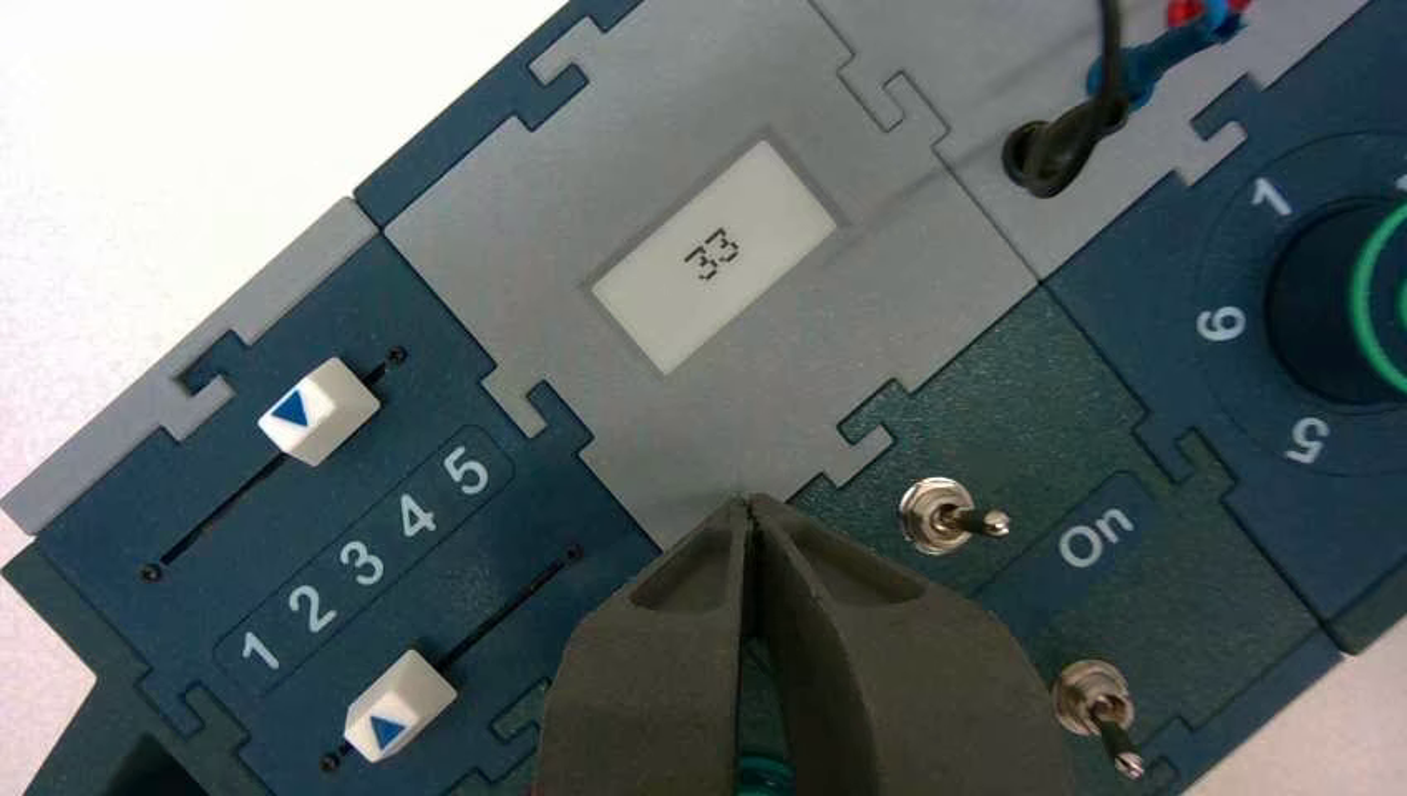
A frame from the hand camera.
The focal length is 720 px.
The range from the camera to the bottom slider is 14.3 centimeters.
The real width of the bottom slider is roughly 1.4 centimeters.
